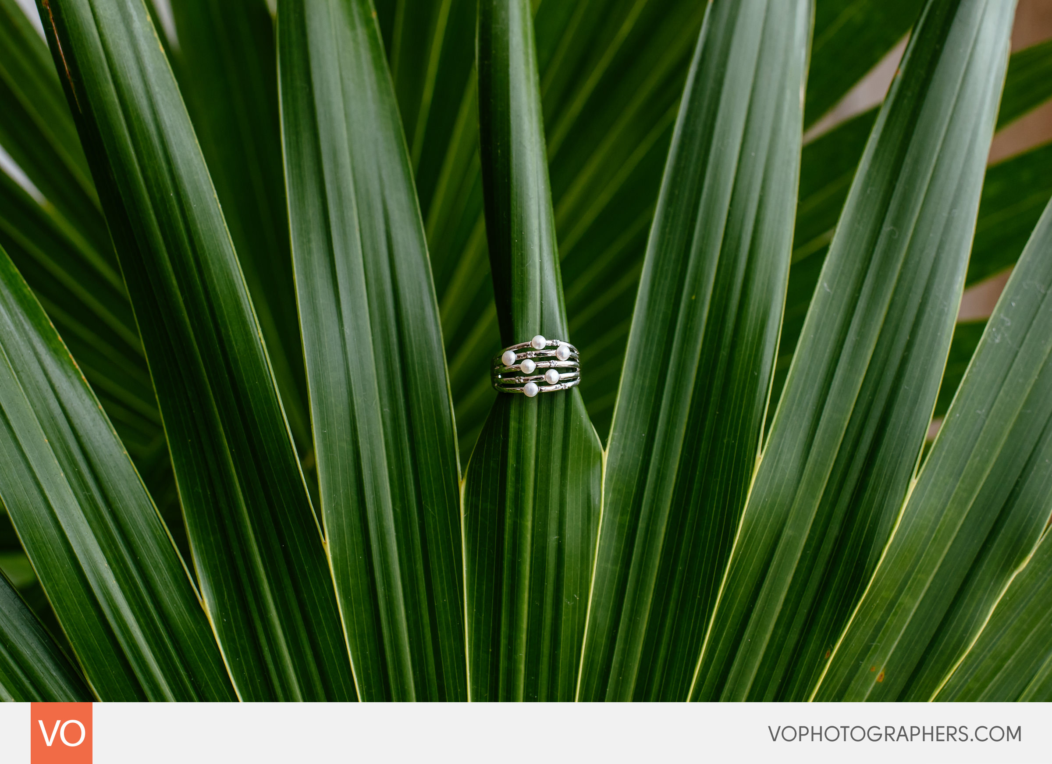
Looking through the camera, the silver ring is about 6 in away.
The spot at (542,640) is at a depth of 7 in.
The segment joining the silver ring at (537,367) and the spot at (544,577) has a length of 2 in.
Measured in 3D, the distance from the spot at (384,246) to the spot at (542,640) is 4 in.
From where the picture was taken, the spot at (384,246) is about 7 in away.
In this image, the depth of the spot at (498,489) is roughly 6 in.
